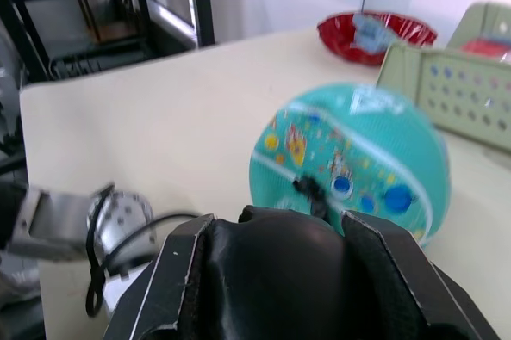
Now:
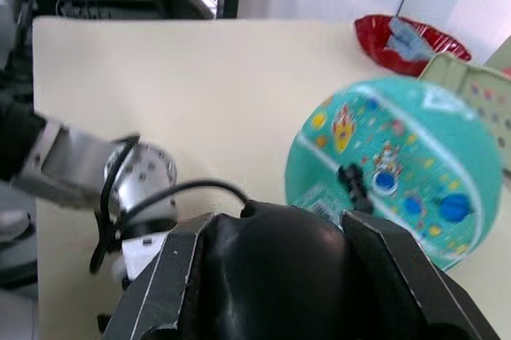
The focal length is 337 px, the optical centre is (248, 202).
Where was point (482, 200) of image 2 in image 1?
[424, 187]
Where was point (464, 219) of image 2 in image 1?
[409, 208]
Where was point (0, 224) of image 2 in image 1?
[28, 281]
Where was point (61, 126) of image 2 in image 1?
[42, 192]
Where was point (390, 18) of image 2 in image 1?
[352, 15]
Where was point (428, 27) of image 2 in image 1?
[391, 15]
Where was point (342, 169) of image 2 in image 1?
[297, 181]
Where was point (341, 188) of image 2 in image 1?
[302, 198]
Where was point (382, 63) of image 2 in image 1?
[350, 60]
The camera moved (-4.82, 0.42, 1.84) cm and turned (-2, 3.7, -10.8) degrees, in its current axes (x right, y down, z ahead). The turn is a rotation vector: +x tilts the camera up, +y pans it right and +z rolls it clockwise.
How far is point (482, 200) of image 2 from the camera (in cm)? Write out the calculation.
Match in image 1: (424, 187)
Lens distortion: small
Without the rotation = (424, 187) rotated by (2, -3.7, 10.8) degrees = (398, 206)
Shift in x = 398 - 482 = -84 px
Pixels from centre = 398 - 248 = 150 px
Depth = (focal length · move right - pixels from centre · move ahead) / shift = (337 · (-4.82) - 150 · 1.84) / (-84) = (-1624.34 - 276) / (-84) = -1900.34 / (-84) = 22.6 cm
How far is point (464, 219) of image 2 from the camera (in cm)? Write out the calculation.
Match in image 1: (409, 208)
Lens distortion: small
Without the rotation = (409, 208) rotated by (2, -3.7, 10.8) degrees = (380, 223)
Shift in x = 380 - 464 = -84 px
Pixels from centre = 380 - 248 = 132 px
Depth = (focal length · move right - pixels from centre · move ahead) / shift = (337 · (-4.82) - 132 · 1.84) / (-84) = (-1624.34 - 242.88) / (-84) = -1867.22 / (-84) = 22.2 cm
